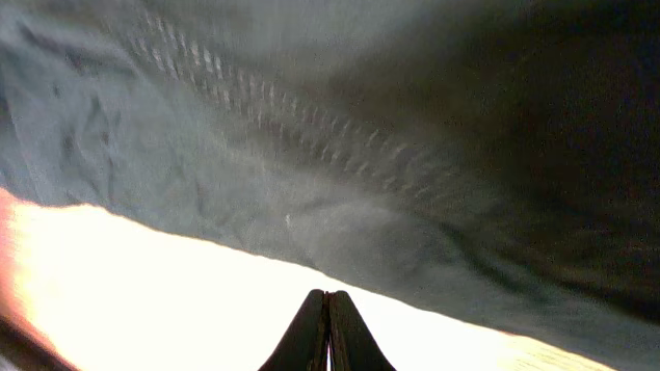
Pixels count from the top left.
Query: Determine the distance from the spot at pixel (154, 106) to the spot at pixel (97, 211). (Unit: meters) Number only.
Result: 0.112
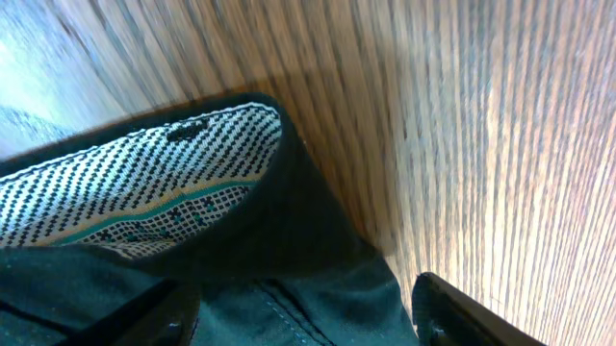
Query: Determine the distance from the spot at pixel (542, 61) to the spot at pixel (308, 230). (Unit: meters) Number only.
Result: 0.079
